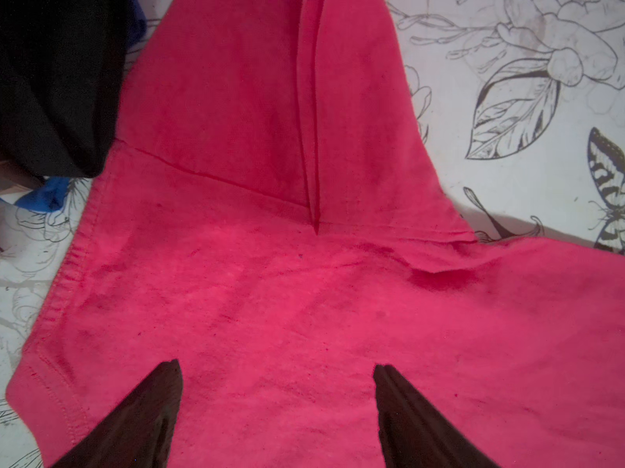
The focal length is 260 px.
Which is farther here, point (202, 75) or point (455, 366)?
point (455, 366)

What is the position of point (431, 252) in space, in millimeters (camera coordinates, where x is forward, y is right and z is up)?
(159, 66, -9)

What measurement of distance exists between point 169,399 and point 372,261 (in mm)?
116

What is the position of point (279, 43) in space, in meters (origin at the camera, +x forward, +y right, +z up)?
(0.135, -0.018, 0.094)

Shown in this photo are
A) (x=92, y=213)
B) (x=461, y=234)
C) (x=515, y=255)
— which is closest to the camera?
(x=92, y=213)

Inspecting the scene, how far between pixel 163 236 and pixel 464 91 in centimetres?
18.5

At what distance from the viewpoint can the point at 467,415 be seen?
0.18 meters

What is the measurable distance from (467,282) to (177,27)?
20.8cm

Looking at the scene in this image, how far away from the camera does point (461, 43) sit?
0.517 ft

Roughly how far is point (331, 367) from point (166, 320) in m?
0.10

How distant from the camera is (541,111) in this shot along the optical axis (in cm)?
17.2

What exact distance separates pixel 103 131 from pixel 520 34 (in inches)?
9.06

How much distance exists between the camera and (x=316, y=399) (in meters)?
0.16

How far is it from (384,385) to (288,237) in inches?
3.22

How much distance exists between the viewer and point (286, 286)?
0.494 feet

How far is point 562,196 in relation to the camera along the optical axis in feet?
0.59

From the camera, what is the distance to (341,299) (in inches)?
6.19

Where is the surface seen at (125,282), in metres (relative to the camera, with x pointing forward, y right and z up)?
(0.132, -0.103, -0.025)

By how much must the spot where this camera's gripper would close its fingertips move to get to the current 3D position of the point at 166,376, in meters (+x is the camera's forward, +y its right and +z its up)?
(-0.014, -0.035, 0.005)

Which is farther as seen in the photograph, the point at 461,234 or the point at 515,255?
the point at 515,255

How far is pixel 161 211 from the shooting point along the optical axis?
133mm

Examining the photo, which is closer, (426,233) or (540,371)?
(426,233)

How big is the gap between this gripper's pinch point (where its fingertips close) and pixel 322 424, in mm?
91

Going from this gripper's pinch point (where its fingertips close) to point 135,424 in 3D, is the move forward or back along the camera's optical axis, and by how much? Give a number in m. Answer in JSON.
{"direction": "back", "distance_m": 0.032}

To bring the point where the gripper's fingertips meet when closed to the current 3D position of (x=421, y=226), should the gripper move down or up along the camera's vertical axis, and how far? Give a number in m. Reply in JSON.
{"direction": "up", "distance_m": 0.053}

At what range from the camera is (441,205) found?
5.77 inches

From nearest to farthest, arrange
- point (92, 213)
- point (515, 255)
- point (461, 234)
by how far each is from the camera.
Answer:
point (92, 213)
point (461, 234)
point (515, 255)
